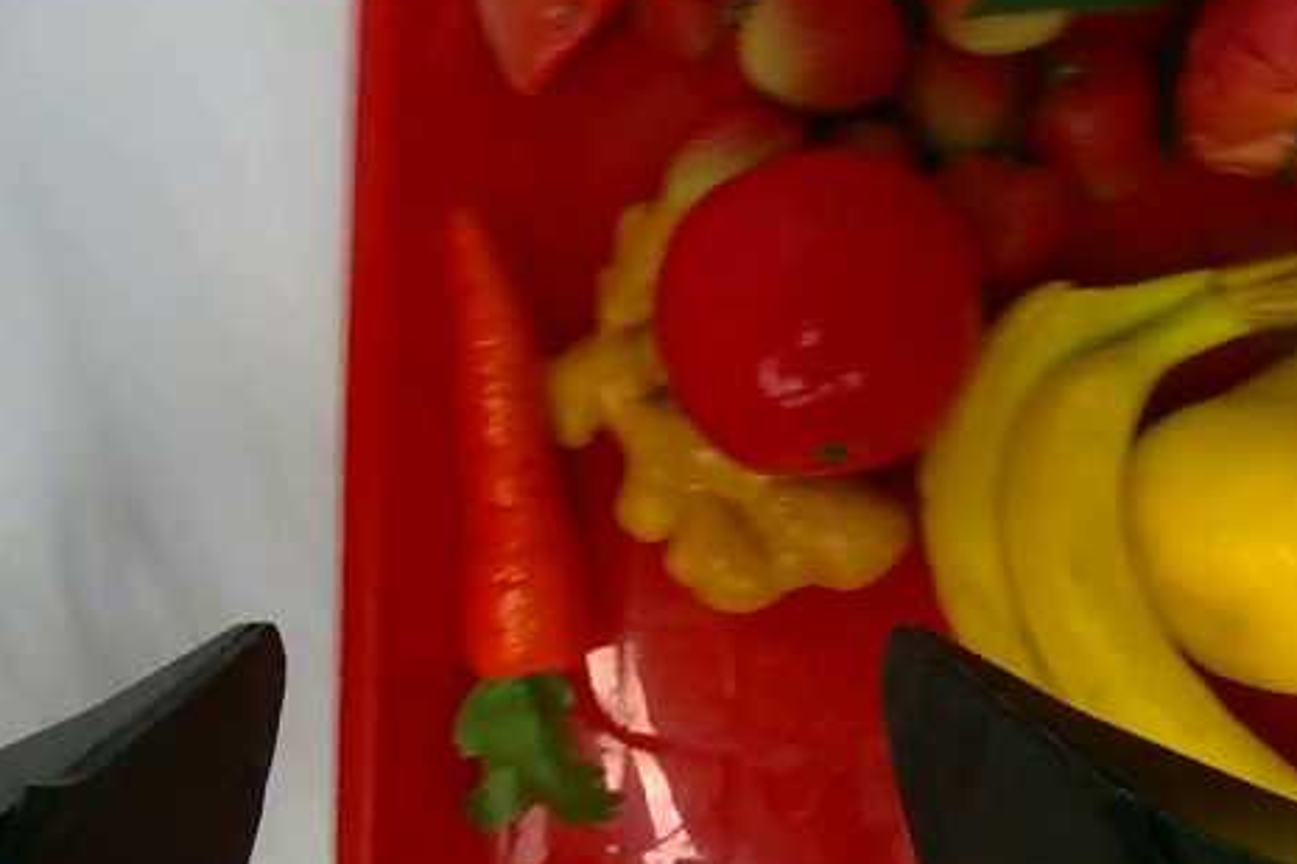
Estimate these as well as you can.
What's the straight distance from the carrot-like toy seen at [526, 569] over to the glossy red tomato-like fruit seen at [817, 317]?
12.3 cm
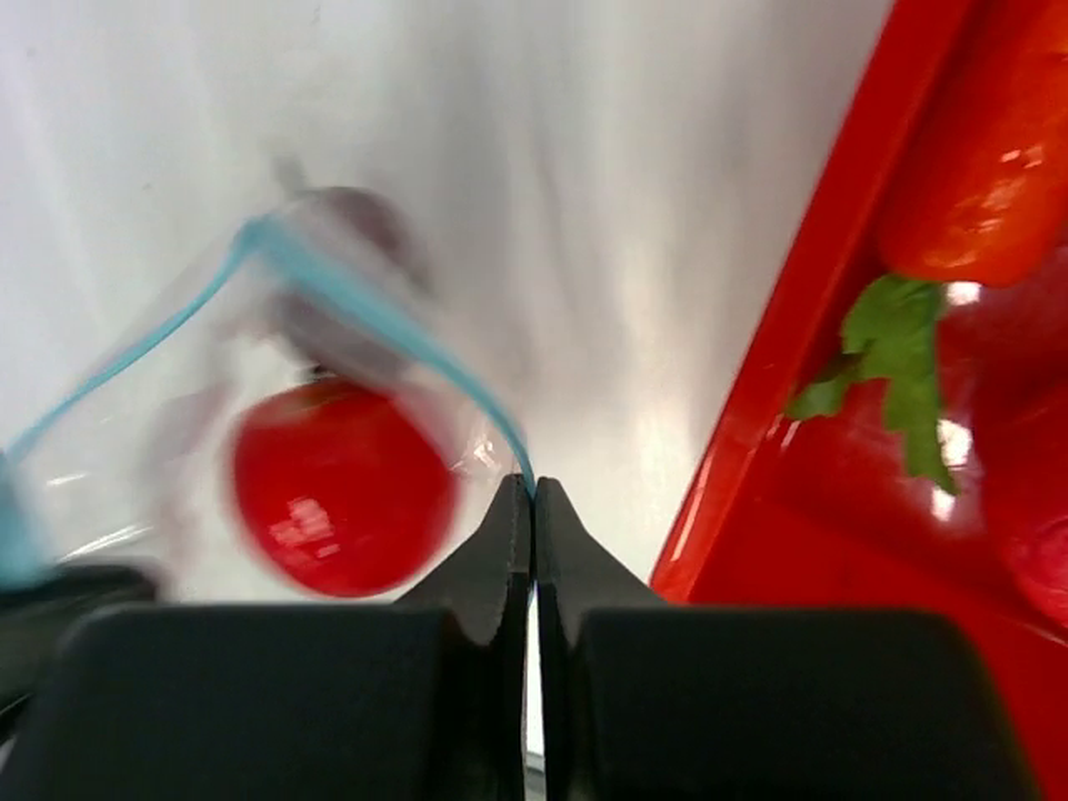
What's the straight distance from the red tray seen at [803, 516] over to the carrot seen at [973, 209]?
12.8 cm
